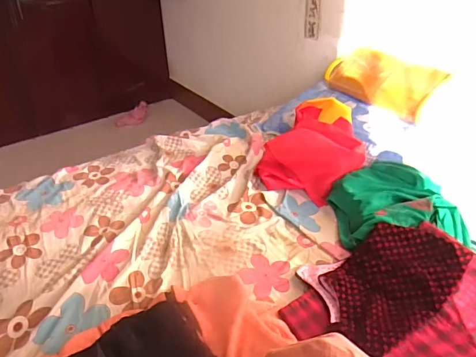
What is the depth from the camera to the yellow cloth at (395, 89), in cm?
116.6
